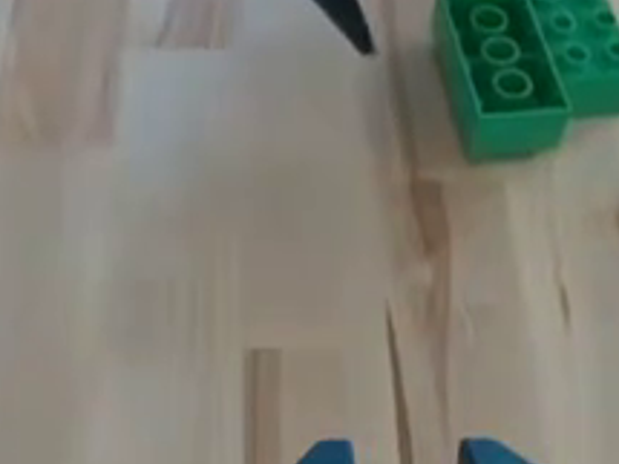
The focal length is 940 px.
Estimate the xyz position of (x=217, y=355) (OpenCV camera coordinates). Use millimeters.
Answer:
(-27, 37, 276)

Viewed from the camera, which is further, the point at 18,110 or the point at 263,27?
the point at 263,27

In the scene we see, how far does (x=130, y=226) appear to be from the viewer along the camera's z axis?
1.001 feet

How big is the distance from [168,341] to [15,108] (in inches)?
4.35

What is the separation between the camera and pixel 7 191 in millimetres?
312

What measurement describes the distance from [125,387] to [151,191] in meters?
0.07

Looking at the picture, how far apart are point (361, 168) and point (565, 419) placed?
10.9cm

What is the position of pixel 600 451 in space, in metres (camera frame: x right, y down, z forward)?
(0.083, 0.062, 0.260)

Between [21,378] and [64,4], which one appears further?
[64,4]

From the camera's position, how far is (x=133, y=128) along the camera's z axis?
13.01 inches

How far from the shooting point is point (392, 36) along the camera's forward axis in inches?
14.27

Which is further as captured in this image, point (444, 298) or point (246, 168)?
point (246, 168)

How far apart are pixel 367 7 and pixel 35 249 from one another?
0.16m

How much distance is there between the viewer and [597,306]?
0.29m

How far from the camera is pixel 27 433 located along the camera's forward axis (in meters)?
0.26

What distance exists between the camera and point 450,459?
0.845 feet

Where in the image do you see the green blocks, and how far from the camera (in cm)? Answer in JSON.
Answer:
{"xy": [531, 36], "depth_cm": 33.0}

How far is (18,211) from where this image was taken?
30.7 cm
